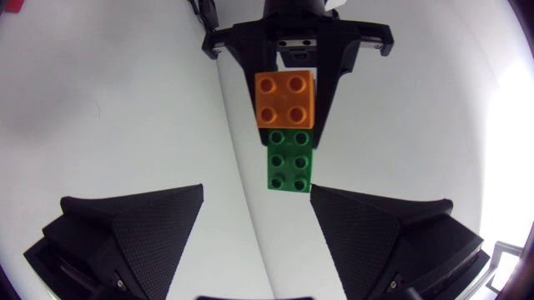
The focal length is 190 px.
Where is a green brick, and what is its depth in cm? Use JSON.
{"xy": [289, 168], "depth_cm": 12.7}
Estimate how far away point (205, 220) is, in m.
0.364
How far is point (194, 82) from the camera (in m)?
0.512
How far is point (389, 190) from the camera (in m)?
0.577
